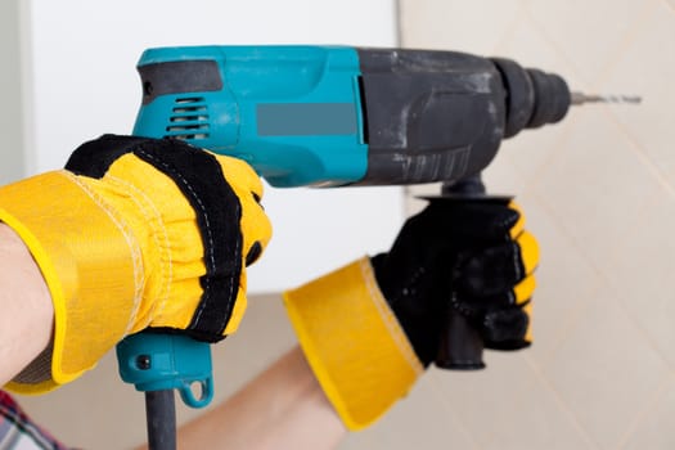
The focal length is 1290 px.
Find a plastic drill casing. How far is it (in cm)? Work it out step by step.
Location: (260, 108)
Endpoints: (142, 80), (360, 129)
Apparent size = √((360 - 142)² + (129 - 80)²) = 223 px
Actual size ≈ 16.4 cm
Distance from the camera = focal length · actual size / apparent size = 1290 · 16.4 / 223 = 94.9 cm
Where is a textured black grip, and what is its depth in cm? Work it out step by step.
Location: (455, 322)
Endpoints: (458, 368), (468, 178)
Apparent size = √((468 - 458)² + (368 - 178)²) = 190 px
Actual size ≈ 15.4 cm
Distance from the camera = focal length · actual size / apparent size = 1290 · 15.4 / 190 = 104.6 cm
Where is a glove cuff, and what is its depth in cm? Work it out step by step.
Location: (354, 342)
Endpoints: (324, 275), (383, 413)
Apparent size = √((383 - 324)² + (413 - 275)²) = 150 px
Actual size ≈ 12.6 cm
Distance from the camera = focal length · actual size / apparent size = 1290 · 12.6 / 150 = 108.4 cm
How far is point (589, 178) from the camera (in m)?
1.157
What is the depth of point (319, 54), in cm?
97.1
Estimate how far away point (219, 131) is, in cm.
92.4
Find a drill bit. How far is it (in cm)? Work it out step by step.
Location: (604, 98)
Endpoints: (572, 98), (640, 99)
Apparent size = √((640 - 572)² + (99 - 98)²) = 68 px
Actual size ≈ 5.7 cm
Distance from the camera = focal length · actual size / apparent size = 1290 · 5.7 / 68 = 108.1 cm
